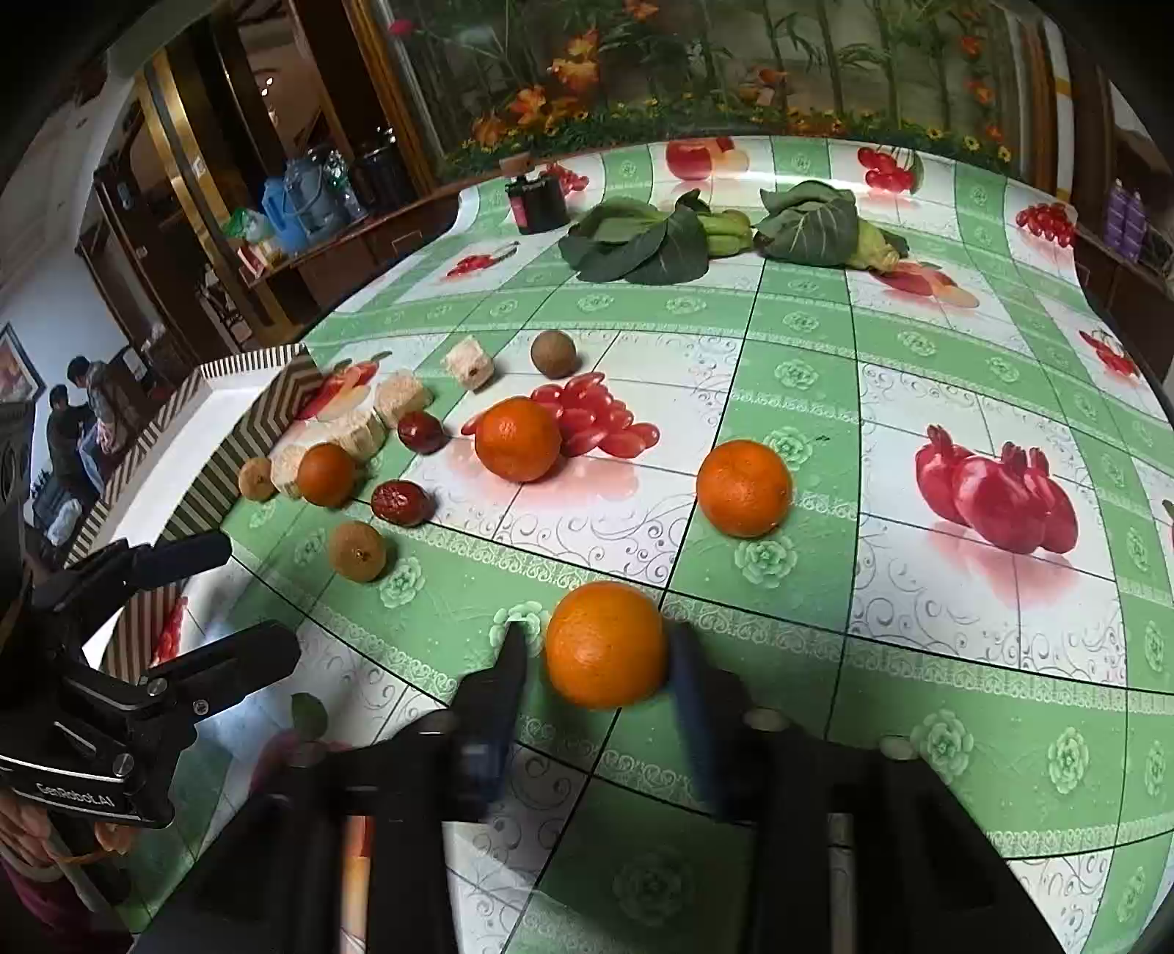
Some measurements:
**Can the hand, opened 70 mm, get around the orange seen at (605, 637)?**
Yep

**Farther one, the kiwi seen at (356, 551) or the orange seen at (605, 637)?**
The kiwi

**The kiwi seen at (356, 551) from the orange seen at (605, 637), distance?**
11.0 cm

